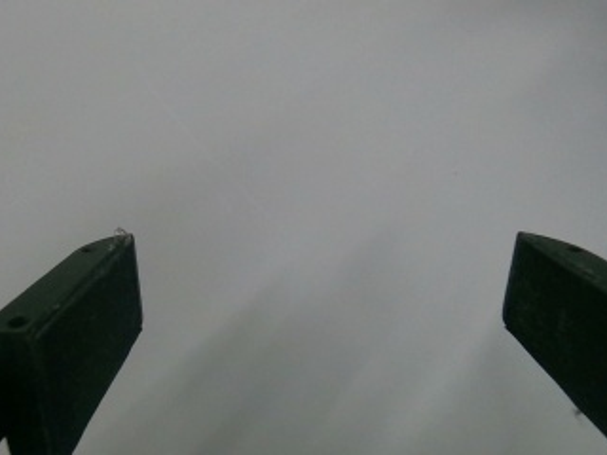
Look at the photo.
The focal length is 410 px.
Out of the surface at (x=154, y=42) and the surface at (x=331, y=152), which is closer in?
The surface at (x=331, y=152)
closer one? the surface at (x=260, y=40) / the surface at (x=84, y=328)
The surface at (x=84, y=328)
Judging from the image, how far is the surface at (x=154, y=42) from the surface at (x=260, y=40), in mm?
59 mm
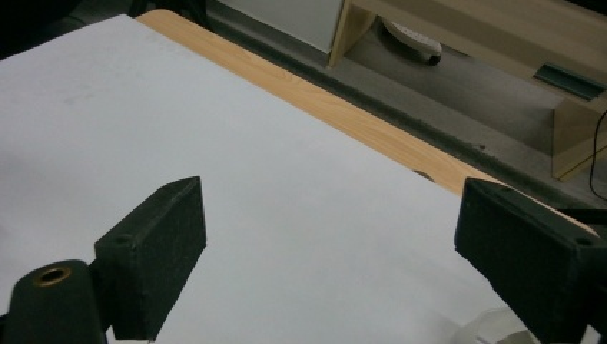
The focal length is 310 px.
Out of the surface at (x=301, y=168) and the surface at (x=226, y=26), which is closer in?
The surface at (x=301, y=168)
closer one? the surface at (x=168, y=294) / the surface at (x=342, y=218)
The surface at (x=168, y=294)
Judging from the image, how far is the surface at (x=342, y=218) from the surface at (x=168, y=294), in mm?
282 mm
